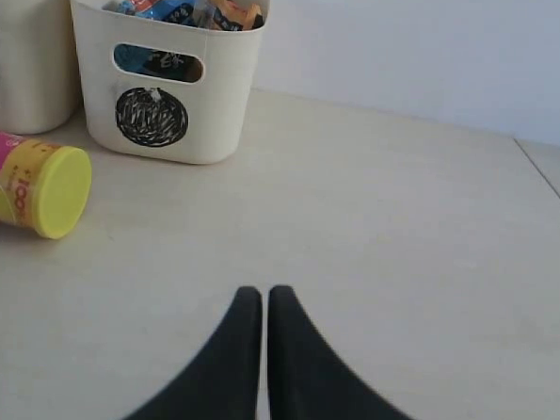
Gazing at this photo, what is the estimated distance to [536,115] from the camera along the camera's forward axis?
0.669m

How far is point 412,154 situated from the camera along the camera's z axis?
59.6cm

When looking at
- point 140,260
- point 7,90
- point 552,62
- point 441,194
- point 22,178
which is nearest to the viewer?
point 22,178

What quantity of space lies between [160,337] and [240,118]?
246 mm

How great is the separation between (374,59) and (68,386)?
531mm

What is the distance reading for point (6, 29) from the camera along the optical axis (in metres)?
0.389

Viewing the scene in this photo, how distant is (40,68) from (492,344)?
456mm

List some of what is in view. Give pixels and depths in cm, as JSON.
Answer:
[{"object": "circle bin", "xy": [174, 92], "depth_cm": 42.0}]

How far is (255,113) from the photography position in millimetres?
608

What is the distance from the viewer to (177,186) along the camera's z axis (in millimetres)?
449

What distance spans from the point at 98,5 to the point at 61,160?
0.220 m

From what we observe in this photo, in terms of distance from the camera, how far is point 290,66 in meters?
0.640

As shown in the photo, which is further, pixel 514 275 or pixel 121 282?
pixel 514 275

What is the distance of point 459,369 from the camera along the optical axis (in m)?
0.341

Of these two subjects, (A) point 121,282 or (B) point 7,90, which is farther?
(B) point 7,90

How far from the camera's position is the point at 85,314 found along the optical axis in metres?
0.317

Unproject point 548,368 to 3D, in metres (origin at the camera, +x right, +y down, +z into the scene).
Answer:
(0.199, 0.118, 0.356)

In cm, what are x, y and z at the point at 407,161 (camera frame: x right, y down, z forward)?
(15.8, -6.0, 58.0)
